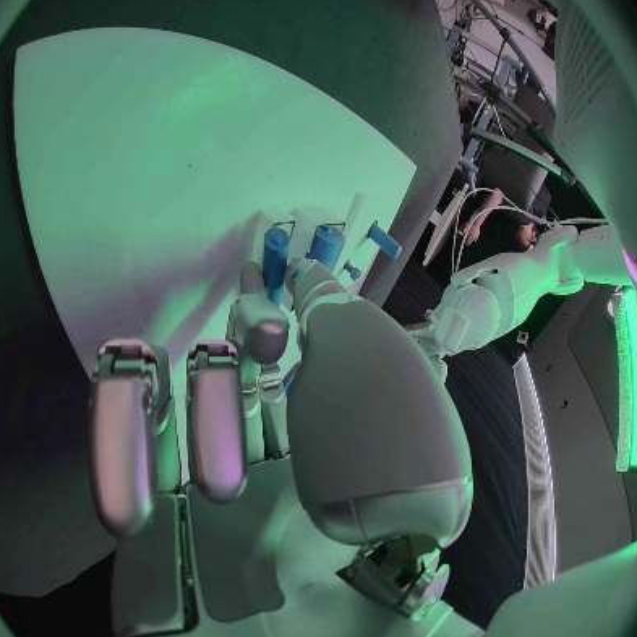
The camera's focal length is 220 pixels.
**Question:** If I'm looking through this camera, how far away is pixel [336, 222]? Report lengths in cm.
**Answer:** 16.0 cm, roughly.

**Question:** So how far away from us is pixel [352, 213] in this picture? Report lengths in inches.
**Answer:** Roughly 8.1 in from the viewpoint.

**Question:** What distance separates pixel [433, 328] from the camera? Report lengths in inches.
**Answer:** Looks like 14.0 in.

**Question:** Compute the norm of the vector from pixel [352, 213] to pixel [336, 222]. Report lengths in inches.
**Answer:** They're about 2.3 in apart.

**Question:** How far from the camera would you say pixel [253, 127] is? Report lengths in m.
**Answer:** Its depth is about 0.087 m.

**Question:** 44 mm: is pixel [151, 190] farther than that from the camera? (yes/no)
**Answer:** yes

